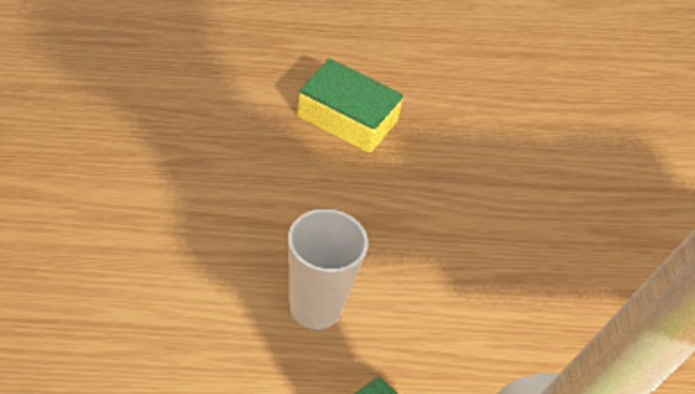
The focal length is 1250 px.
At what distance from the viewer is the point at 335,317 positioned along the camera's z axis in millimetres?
1130

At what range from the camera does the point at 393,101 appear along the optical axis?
1275 millimetres

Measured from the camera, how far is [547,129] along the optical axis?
1.33 metres

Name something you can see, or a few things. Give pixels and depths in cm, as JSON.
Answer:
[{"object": "sponge", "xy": [350, 104], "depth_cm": 126.5}]

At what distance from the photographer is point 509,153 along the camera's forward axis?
130.3cm

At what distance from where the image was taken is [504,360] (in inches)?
44.82
